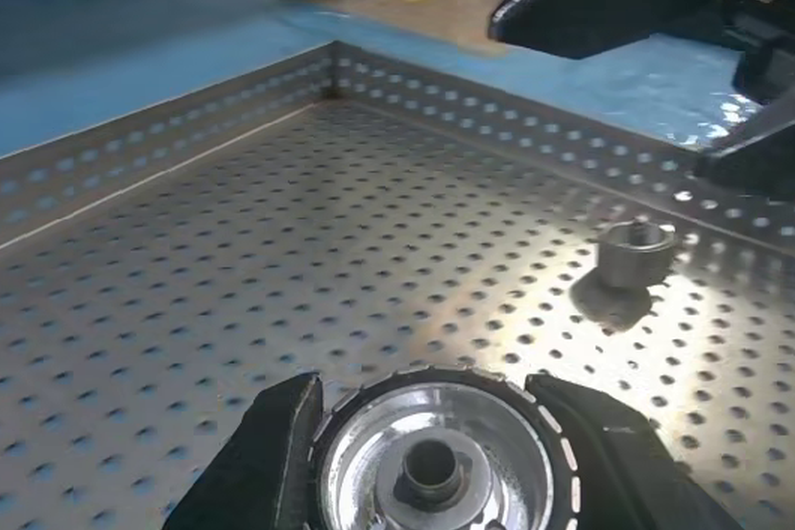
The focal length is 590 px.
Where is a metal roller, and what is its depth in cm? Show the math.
Pixel: (432, 500)
Opposite edges: (313, 504), (576, 524)
Apparent span = √((576 − 313)² + (524 − 504)²) = 264 px
True span ≈ 3.4 cm
Depth = focal length × true span ÷ apparent span = 590 × 3.4 ÷ 264 = 7.6 cm
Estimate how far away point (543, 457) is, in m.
0.08
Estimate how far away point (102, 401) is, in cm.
21.5
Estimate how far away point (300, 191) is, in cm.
34.0
